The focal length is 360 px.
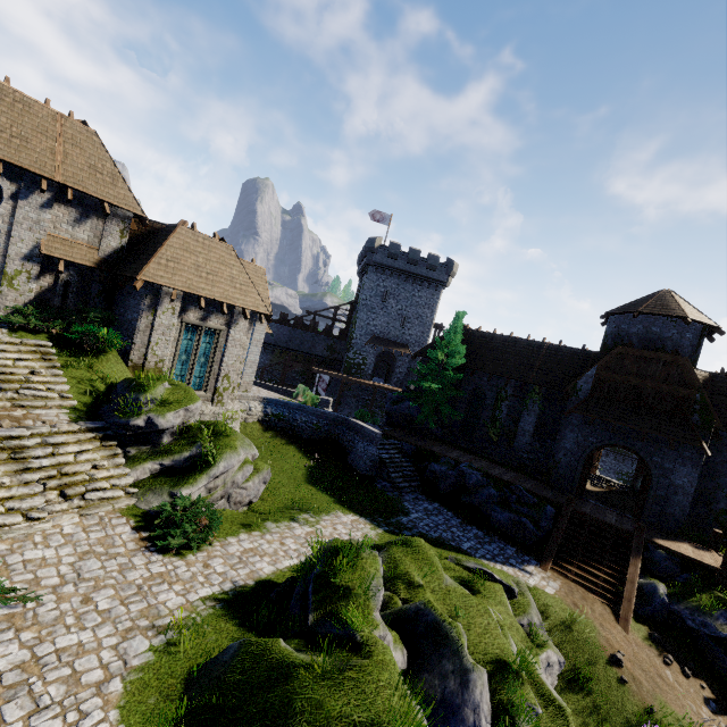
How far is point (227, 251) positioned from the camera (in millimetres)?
20109

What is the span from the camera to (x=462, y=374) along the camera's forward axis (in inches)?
1043

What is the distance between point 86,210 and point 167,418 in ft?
36.1

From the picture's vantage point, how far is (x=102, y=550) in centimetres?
923

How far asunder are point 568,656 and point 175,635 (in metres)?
12.4

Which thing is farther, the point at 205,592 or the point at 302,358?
the point at 302,358

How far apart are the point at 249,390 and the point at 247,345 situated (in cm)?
528

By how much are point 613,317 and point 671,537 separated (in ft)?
44.8

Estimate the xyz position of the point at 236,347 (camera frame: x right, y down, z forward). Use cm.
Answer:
(-703, -91, 2019)

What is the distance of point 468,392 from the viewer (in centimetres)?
2831

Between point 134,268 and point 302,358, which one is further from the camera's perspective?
point 302,358

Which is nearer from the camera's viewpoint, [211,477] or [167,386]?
[211,477]

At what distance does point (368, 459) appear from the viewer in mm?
21781

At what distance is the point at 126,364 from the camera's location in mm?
16375

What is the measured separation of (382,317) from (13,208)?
3508 cm

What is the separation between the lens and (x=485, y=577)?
12.5 meters

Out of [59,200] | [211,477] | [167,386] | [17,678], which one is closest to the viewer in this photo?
[17,678]

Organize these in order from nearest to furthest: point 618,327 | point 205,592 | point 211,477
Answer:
point 205,592, point 211,477, point 618,327

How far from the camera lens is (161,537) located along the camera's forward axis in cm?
1044

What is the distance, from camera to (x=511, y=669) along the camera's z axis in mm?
9273

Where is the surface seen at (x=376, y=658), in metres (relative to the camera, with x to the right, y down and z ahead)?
(0.25, 5.61, 6.92)

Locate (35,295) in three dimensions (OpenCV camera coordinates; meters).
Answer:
(-14.12, -2.91, 15.66)

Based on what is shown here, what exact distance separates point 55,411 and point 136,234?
10.5m
